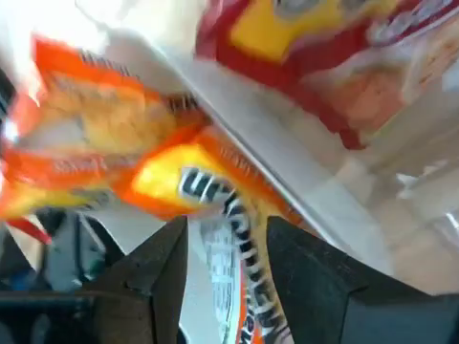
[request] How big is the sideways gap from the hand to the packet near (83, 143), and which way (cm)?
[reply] 7.1 cm to the left.
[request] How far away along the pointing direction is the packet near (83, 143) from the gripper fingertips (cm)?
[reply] Around 6.1 cm to go.
